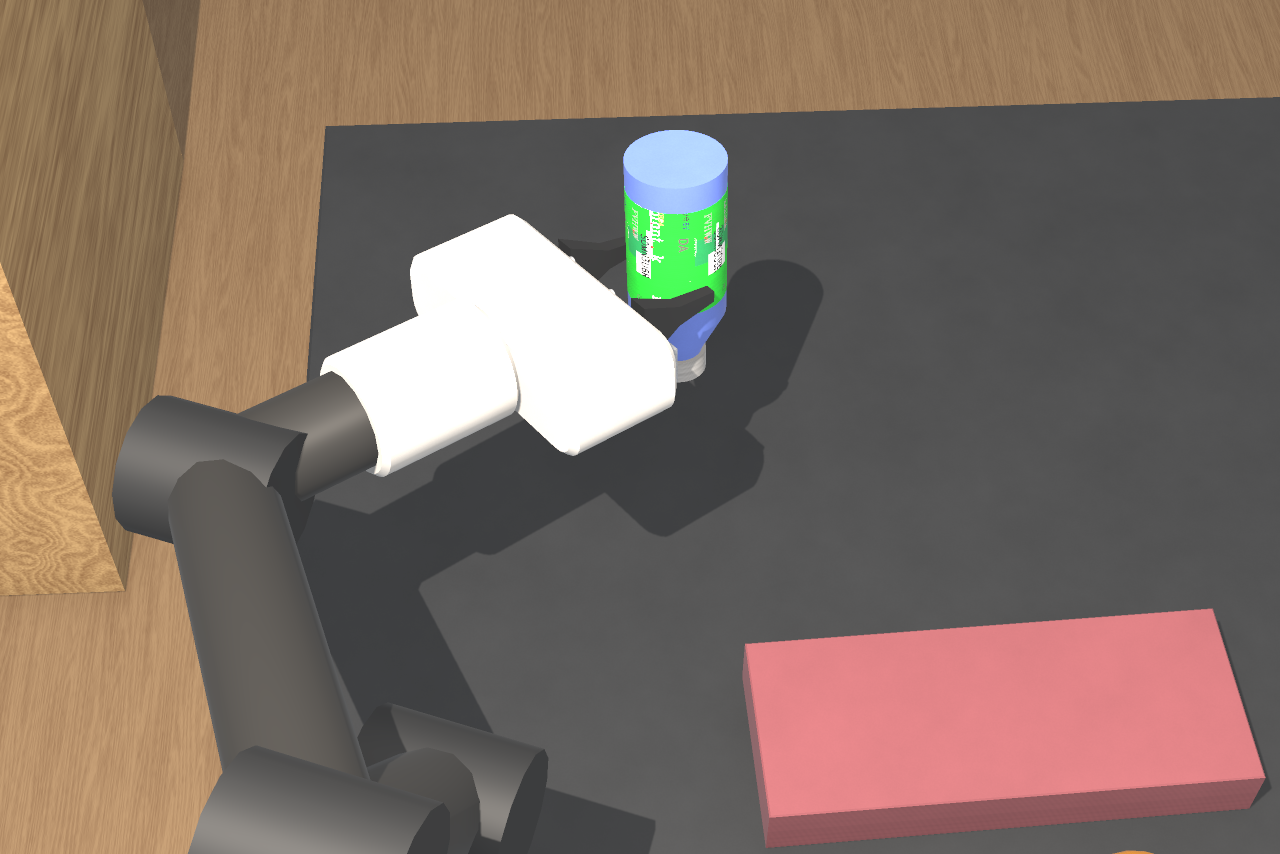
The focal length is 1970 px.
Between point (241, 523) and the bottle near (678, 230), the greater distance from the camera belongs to the bottle near (678, 230).
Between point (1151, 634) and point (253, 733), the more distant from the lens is point (1151, 634).
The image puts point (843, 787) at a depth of 0.998 m.
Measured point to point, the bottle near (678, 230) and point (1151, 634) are 0.338 m apart.
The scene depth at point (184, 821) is 1.832 m.
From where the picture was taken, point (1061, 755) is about 1.009 m away.
